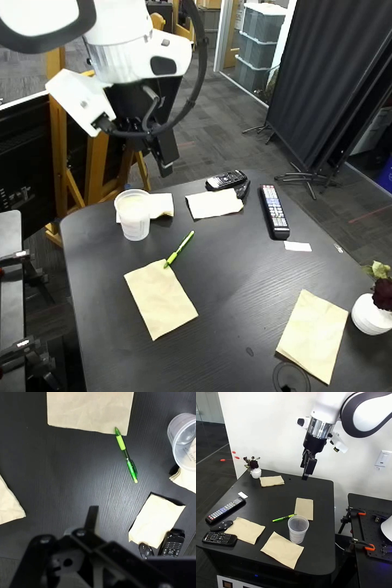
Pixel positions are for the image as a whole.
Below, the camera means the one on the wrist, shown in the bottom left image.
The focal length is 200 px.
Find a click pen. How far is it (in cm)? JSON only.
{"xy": [125, 454], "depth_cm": 44.8}
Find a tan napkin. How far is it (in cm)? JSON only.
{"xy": [88, 410], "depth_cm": 40.7}
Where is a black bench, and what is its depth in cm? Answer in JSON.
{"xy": [70, 459], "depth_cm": 46.2}
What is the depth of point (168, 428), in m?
0.414
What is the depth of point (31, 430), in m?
0.430
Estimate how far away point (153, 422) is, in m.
0.417
